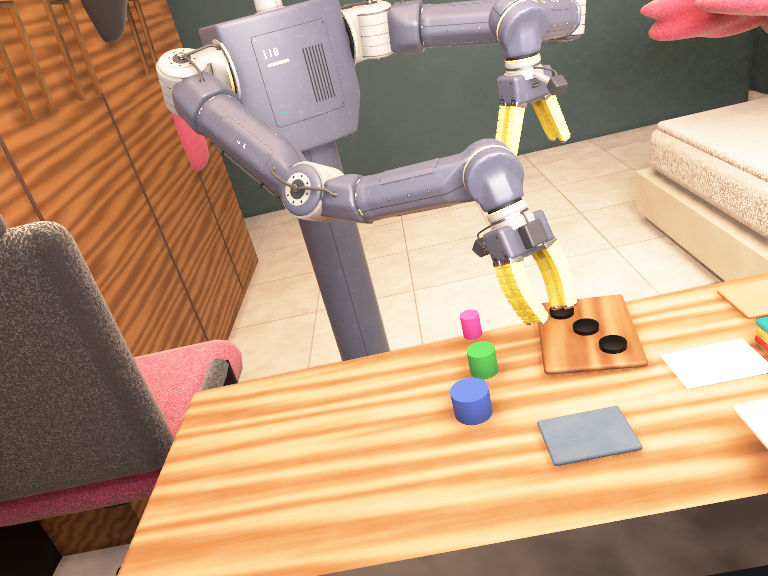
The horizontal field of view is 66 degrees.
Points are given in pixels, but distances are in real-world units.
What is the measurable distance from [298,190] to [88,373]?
506 mm

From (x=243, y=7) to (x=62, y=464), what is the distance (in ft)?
11.922

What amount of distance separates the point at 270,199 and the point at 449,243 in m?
1.823

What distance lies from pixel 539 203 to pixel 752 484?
3.025 m

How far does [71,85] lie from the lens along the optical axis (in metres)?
1.994

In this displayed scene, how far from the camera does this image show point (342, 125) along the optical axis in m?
1.427

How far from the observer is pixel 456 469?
83.5 cm

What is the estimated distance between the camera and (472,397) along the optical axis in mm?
895

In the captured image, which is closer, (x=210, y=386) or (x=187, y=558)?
(x=187, y=558)

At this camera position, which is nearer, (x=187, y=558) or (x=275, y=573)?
(x=275, y=573)

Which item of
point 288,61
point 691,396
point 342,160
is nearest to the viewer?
point 691,396

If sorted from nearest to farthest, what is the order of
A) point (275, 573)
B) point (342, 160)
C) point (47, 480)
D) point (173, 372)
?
point (275, 573) → point (47, 480) → point (173, 372) → point (342, 160)

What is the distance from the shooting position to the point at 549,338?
1040 millimetres

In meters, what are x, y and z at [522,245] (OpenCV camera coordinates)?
(0.208, -0.064, 0.888)

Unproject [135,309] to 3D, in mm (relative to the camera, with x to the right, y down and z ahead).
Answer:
(-880, 76, 2098)

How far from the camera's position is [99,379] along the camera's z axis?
108.1 cm

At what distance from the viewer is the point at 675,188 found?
2706mm

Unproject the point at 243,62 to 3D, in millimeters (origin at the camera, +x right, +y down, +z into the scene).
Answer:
(-305, -489, 1285)

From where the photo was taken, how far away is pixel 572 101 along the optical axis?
4.357 m

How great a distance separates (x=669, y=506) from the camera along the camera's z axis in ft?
2.321

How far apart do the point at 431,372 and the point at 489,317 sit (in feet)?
5.190

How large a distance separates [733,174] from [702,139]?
31.3 cm

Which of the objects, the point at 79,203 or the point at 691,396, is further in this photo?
the point at 79,203
